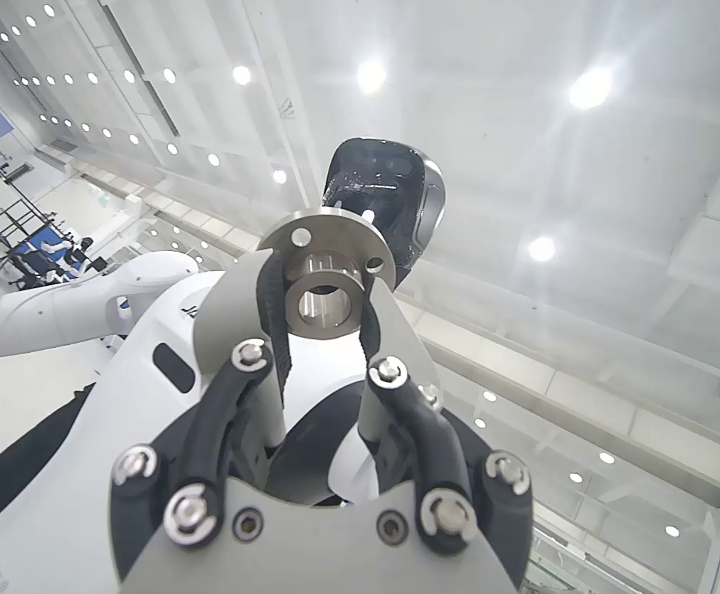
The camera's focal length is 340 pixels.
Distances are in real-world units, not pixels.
1. What is the Euclidean distance between the point at (450, 52) and the point at (553, 126)? No need to be exact.
1.2 meters.
2. How far do you reckon the point at (676, 131) is from the point at (581, 261)? No need to be exact.
1.5 meters.
3. distance camera the point at (479, 365)
No need to be exact.
5.3 meters.
